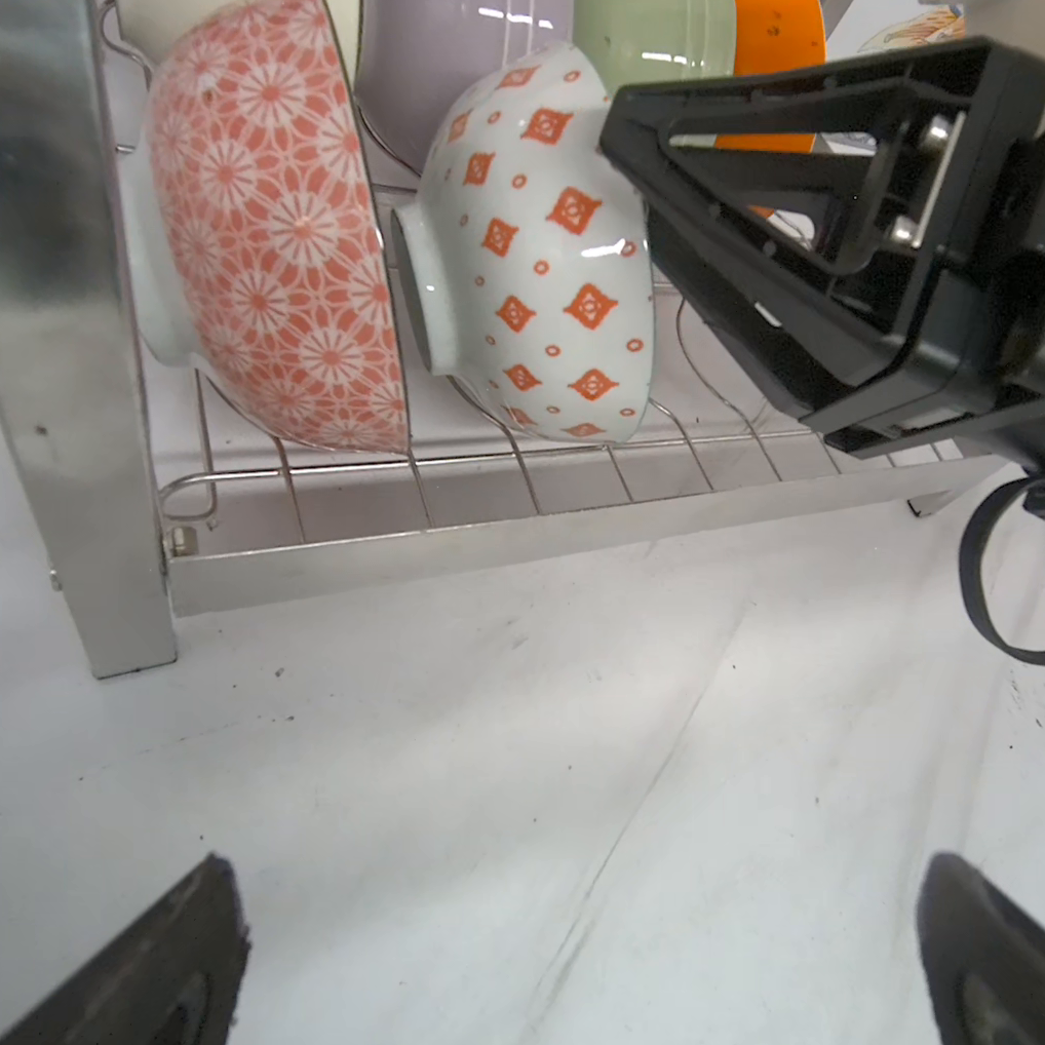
Q: distance between the diamond bowl @ 544,258 and the pink bowl @ 267,227? Use m. Leave out the unit.

0.068

Quick one: depth of the diamond bowl @ 544,258? Use m. Leave out the unit.

0.183

Width of the diamond bowl @ 544,258 greater than 0.2 m? Return a boolean.

false

Depth to the pink bowl @ 267,227, please. Use m. Leave out the unit.

0.145

